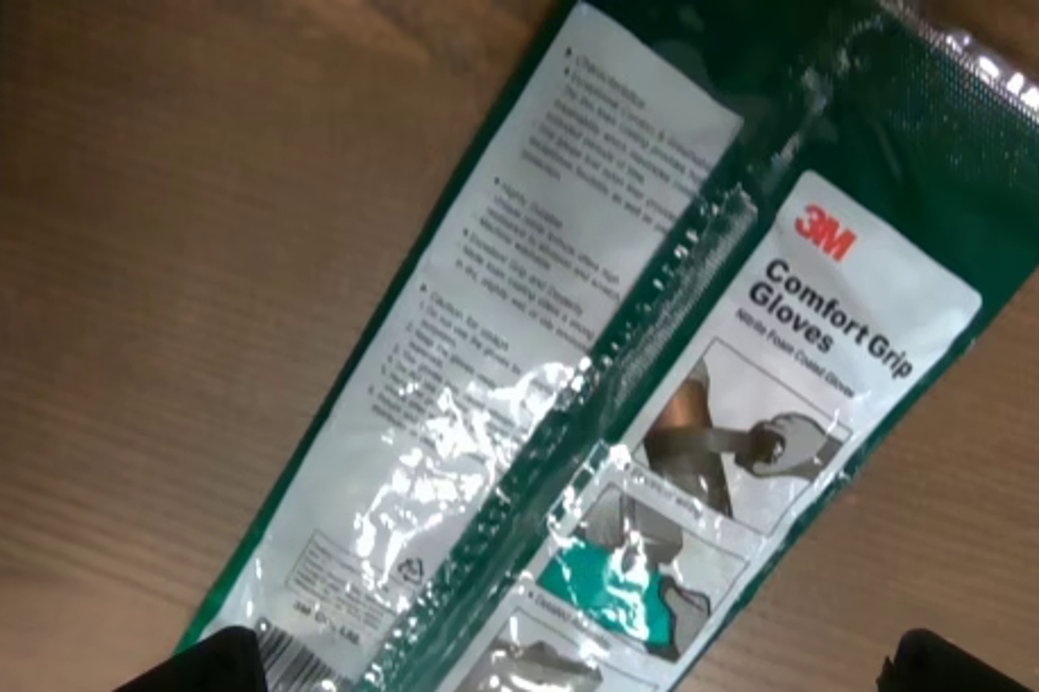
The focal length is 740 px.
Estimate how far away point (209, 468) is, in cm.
22.1
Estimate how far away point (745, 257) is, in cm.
18.2
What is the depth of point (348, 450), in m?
0.205
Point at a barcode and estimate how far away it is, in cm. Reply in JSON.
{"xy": [307, 688], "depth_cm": 22.4}
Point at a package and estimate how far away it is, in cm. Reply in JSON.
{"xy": [761, 200], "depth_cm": 18.0}
